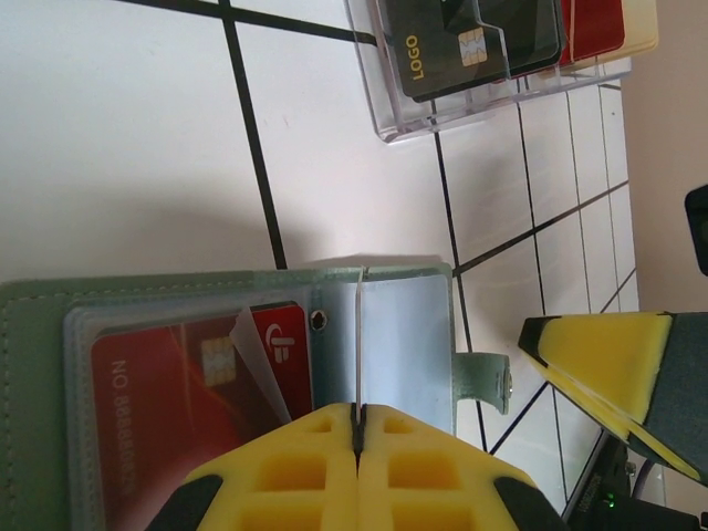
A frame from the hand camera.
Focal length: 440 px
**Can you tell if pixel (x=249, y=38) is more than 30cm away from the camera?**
no

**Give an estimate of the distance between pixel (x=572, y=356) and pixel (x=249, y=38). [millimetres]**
148

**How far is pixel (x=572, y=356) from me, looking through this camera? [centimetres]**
15.4

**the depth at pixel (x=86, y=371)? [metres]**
0.085

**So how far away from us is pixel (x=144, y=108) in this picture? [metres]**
0.103

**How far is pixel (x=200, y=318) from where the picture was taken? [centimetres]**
10.2

